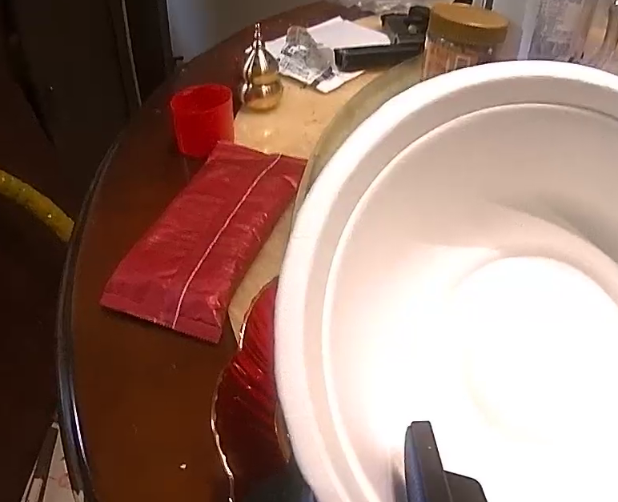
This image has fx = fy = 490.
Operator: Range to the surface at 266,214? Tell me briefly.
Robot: The distance between the lens and the surface at 266,214 is 12.9 in.
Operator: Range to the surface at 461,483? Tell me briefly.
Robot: The distance between the lens and the surface at 461,483 is 3.2 in.
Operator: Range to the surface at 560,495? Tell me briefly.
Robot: The distance between the lens and the surface at 560,495 is 4.6 in.
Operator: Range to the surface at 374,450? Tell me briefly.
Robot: The distance between the lens and the surface at 374,450 is 4.1 in.
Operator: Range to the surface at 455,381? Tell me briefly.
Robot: The distance between the lens and the surface at 455,381 is 5.2 in.
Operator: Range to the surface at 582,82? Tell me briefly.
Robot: The distance between the lens and the surface at 582,82 is 4.5 in.
